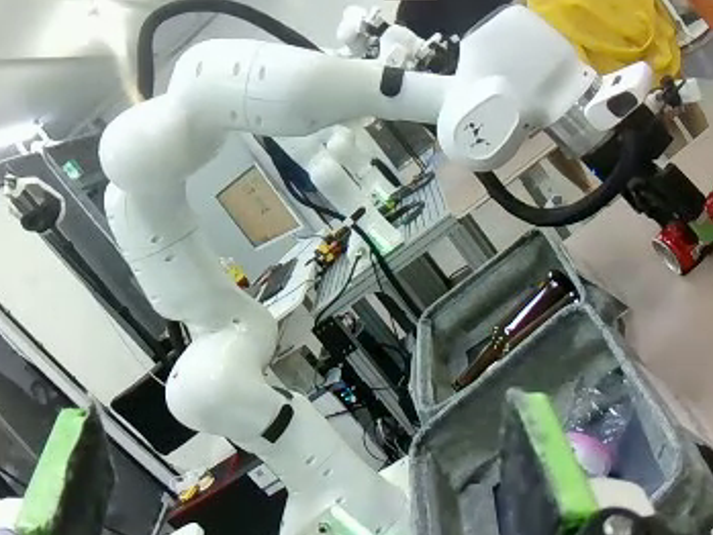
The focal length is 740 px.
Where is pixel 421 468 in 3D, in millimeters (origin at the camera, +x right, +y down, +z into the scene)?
(63, 187, 674)

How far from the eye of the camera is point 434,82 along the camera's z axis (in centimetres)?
75.6

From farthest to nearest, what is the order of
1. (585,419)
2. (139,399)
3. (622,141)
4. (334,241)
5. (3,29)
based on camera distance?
(139,399) > (3,29) > (334,241) > (622,141) > (585,419)

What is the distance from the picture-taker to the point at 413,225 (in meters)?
2.520

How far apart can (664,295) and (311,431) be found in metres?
0.515

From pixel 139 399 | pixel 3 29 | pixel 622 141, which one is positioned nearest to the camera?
pixel 622 141

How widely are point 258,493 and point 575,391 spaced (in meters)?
1.942

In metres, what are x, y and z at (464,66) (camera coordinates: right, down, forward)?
(0.117, -0.210, 0.759)

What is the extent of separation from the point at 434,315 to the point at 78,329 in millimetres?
3495

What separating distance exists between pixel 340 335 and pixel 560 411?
1.897 m

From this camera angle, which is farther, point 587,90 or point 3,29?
point 3,29

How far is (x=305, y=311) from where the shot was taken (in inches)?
94.59

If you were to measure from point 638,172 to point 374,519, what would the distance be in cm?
60.4

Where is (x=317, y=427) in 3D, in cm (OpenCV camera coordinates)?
(-5.3, 22.8, 103.9)

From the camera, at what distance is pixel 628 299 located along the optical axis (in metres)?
0.840

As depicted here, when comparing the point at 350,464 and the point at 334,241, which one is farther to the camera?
the point at 334,241

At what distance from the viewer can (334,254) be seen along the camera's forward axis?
2.707 m

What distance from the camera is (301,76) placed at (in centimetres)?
71.3

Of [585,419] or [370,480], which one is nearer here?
[585,419]

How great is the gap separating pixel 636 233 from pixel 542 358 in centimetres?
36.3

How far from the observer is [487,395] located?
0.701 meters

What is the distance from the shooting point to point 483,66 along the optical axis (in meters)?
0.744

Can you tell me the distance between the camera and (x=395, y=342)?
2.736 metres
